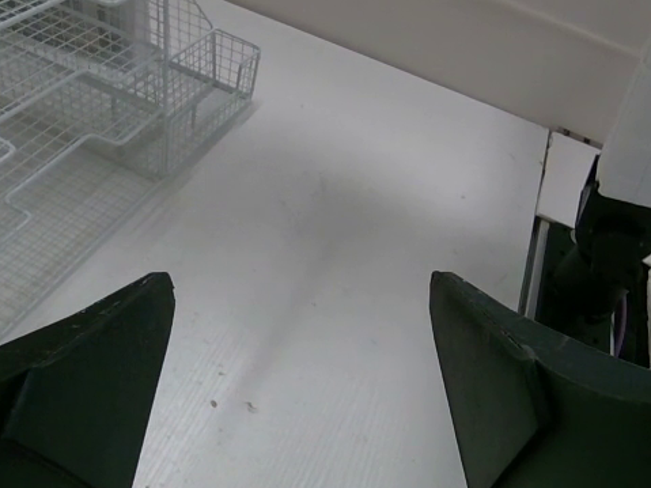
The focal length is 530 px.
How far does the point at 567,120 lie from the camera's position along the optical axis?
0.728 metres

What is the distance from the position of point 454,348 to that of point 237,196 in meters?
0.438

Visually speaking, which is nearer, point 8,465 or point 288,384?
point 8,465

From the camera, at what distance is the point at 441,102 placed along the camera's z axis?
2.402 feet

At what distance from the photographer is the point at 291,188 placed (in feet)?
1.843

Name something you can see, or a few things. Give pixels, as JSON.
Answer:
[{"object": "wire rack", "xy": [15, 95]}]

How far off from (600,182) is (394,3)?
16.51 inches

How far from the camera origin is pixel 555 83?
2.306 ft

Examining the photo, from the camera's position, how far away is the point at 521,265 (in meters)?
0.555

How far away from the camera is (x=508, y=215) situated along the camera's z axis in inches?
23.79

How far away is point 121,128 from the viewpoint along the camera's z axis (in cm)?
56.2

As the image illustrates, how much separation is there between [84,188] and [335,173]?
258 mm

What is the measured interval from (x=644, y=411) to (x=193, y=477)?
1.175 ft

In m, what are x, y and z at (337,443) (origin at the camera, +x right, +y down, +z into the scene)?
(0.009, 0.146, 0.395)

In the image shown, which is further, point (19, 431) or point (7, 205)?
point (7, 205)

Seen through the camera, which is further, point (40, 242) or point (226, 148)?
point (226, 148)

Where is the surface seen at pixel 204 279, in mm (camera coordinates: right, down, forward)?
(-106, 31, 464)

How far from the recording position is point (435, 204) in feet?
1.940
